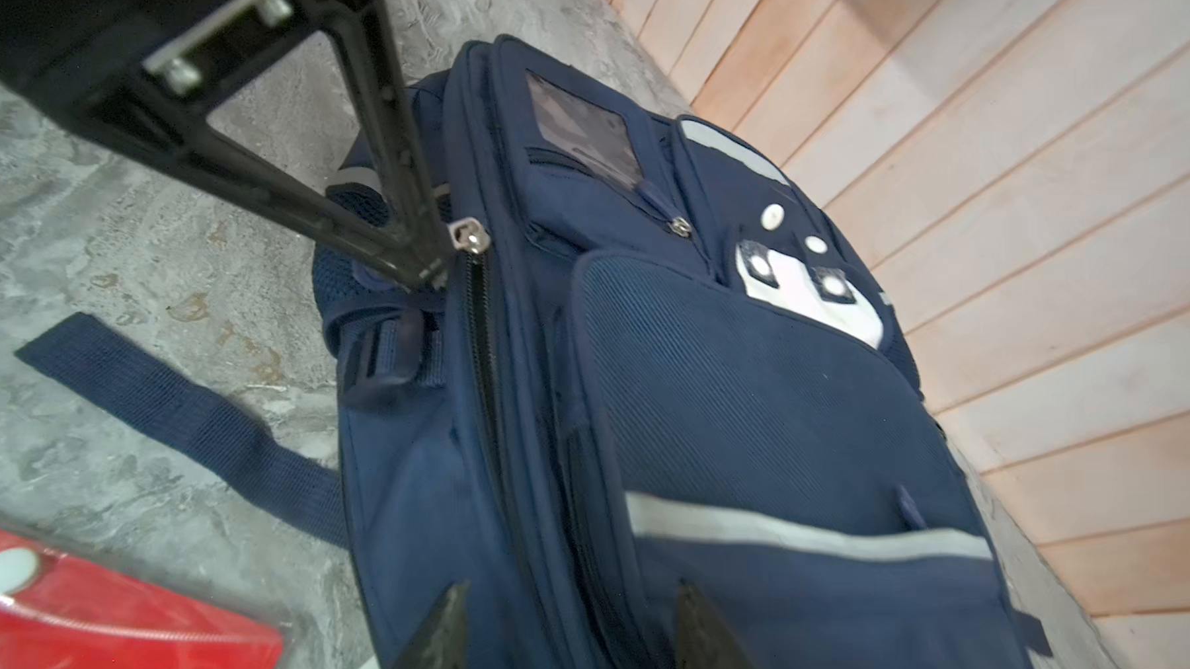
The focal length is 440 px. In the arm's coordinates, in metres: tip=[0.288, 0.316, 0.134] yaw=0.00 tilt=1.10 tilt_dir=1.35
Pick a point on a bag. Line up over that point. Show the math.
Bag: pixel (623, 420)
Where the gripper would land: (505, 621)
Error right in the image ≈ 0.025 m
Error up in the image ≈ 0.049 m
Image right, in the arm's axes = (cos(yaw), sin(yaw)) = (cos(0.00), sin(0.00)) = (1.000, 0.000)
Image up, in the arm's axes = (-sin(yaw), cos(yaw)) = (0.000, 1.000)
Move = error right × image right + error up × image up = 0.025 × (1.000, 0.000) + 0.049 × (0.000, 1.000) = (0.025, 0.049) m
Target = tip + move = (0.288, 0.316) + (0.025, 0.049) = (0.313, 0.365) m
Length of the move = √(0.025² + 0.049²) = 0.055 m
Lined up before the move (within 0.02 m)? 0.055 ≥ 0.02, so no
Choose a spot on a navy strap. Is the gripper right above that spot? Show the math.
Navy strap: pixel (80, 354)
Where the gripper would land: (505, 621)
Error right in the image ≈ -0.163 m
Error up in the image ≈ 0.091 m
Image right, in the arm's axes = (cos(yaw), sin(yaw)) = (cos(0.00), sin(0.00)) = (1.000, 0.000)
Image up, in the arm's axes = (-sin(yaw), cos(yaw)) = (0.000, 1.000)
Move = error right × image right + error up × image up = -0.163 × (1.000, 0.000) + 0.091 × (0.000, 1.000) = (-0.163, 0.091) m
Target = tip + move = (0.288, 0.316) + (-0.163, 0.091) = (0.125, 0.407) m
Length of the move = √((-0.163)² + 0.091²) = 0.187 m
Lined up (within 0.02 m)? 0.187 ≥ 0.02, so no
